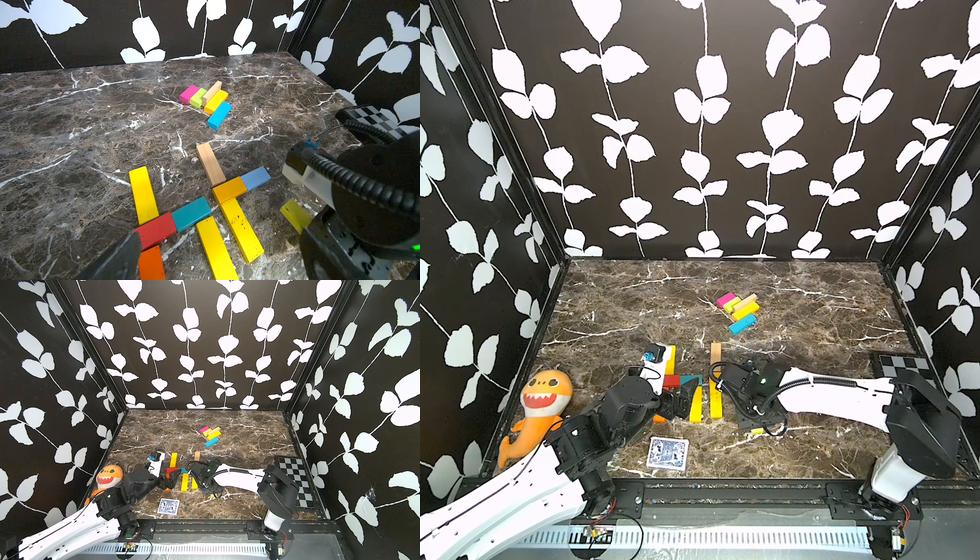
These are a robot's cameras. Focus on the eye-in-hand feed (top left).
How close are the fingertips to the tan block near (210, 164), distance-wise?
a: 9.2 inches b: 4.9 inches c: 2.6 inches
a

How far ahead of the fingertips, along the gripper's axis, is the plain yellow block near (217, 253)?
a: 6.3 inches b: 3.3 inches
b

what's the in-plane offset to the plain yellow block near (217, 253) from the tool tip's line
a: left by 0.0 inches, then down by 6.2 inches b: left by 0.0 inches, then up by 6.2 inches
a

